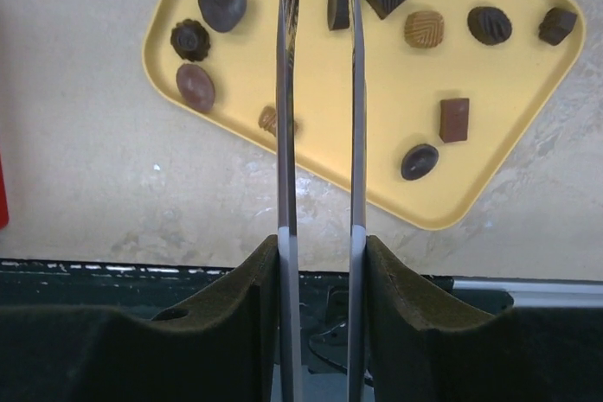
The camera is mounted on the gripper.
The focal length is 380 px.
Which side of the frame, right or left, holds the yellow tray near (x=507, y=74)?
right
Pulling the yellow tray near (x=507, y=74) to centre it in the picture: is the leading edge its right or left side?
left
